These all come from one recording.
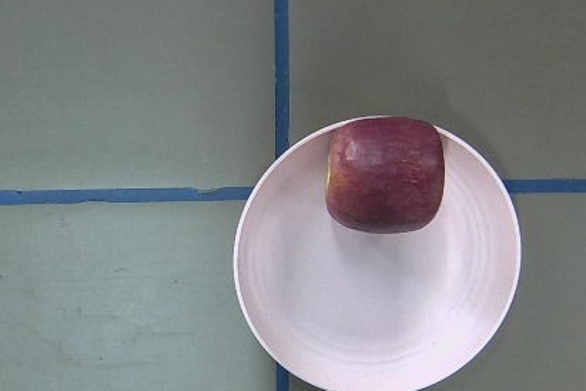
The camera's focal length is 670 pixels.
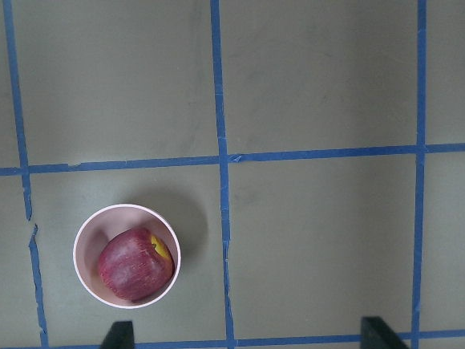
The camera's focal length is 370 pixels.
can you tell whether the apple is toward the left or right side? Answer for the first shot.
right
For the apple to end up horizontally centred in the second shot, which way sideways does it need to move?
right
